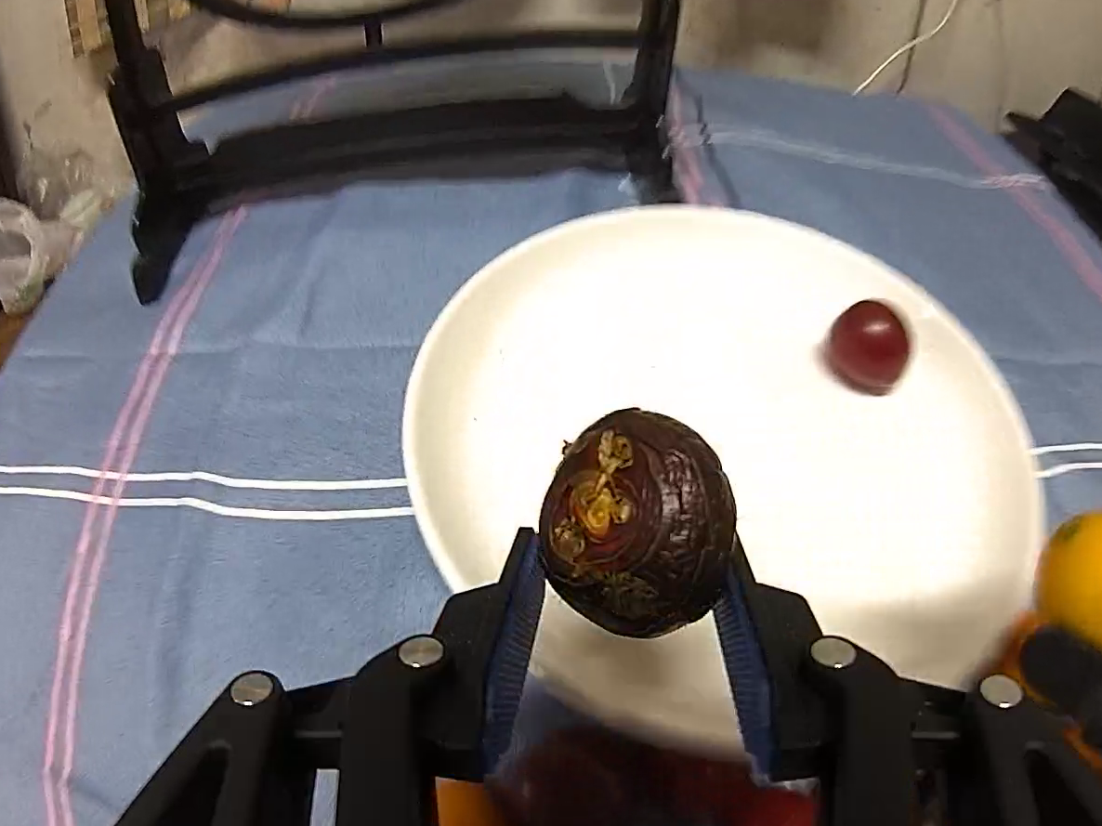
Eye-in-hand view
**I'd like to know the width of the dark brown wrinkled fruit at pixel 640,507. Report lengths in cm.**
Approximately 3.8 cm.

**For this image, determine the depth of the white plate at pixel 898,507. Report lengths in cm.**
Approximately 21.7 cm.

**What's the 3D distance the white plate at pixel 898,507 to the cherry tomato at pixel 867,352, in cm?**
Approximately 6.8 cm.

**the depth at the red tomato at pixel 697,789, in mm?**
Approximately 143 mm.

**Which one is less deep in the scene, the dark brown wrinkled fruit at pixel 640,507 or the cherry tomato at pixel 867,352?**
The dark brown wrinkled fruit.

